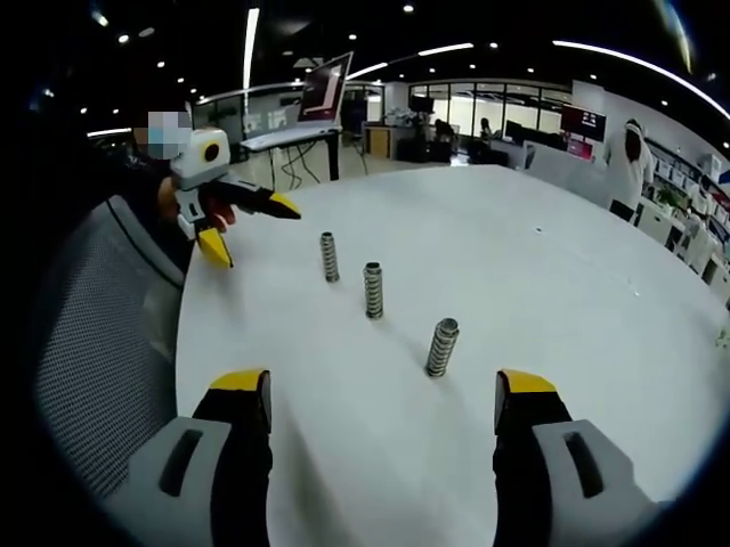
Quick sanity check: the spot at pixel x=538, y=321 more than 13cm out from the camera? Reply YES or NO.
YES

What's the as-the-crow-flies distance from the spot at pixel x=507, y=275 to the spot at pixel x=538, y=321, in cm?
8.6cm

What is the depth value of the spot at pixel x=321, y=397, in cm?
16.2cm

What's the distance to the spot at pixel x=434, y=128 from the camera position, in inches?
170.8in

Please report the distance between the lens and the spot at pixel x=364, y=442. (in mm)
132mm

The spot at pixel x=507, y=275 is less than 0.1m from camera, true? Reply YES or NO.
NO

